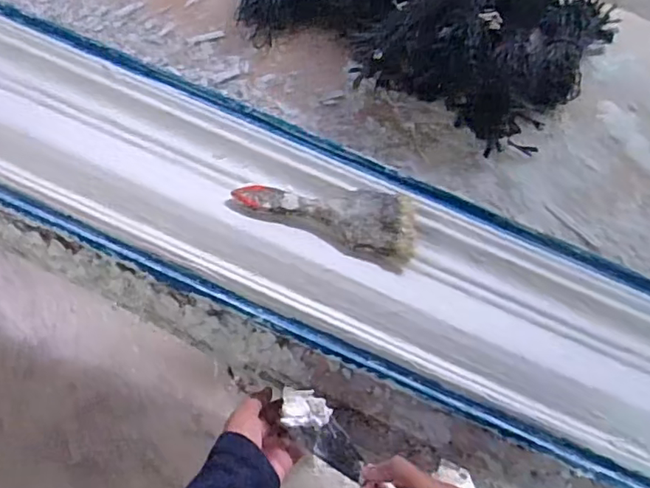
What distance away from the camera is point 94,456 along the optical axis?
1169 millimetres

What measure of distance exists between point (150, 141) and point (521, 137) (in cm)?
41.5

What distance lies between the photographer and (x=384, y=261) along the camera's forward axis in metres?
0.526

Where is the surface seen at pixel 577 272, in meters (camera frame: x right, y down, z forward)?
(0.246, 0.028, 0.573)

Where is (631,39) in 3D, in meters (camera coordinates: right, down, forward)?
(0.379, -0.256, 0.734)

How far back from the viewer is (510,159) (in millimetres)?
650

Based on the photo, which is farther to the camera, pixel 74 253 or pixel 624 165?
pixel 624 165

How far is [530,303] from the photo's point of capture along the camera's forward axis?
1.824 feet

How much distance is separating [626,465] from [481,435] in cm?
11.9

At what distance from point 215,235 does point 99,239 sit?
0.359 ft

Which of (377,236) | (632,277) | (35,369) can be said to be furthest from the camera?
(35,369)

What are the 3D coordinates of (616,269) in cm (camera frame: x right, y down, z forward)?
(28.5, 2.5, 58.0)

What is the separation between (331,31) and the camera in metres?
0.676

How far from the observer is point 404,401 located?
0.559 m

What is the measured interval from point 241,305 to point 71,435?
917 millimetres

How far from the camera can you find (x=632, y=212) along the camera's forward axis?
26.19 inches

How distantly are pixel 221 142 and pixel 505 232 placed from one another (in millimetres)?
297

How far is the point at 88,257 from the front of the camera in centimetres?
52.5

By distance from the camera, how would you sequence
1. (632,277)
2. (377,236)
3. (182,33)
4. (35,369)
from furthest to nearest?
(35,369)
(182,33)
(632,277)
(377,236)

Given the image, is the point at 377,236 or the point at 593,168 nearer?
the point at 377,236

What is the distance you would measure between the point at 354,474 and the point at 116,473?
866 millimetres

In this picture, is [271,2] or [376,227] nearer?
[376,227]

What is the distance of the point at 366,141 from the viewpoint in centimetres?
64.3
